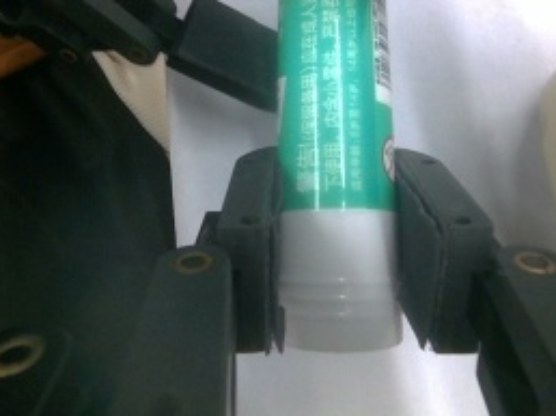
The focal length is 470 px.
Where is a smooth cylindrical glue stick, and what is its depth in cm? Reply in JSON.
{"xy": [339, 268], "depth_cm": 7.7}
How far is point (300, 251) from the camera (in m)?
0.079
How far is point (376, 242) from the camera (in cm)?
7.9
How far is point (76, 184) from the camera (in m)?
0.242
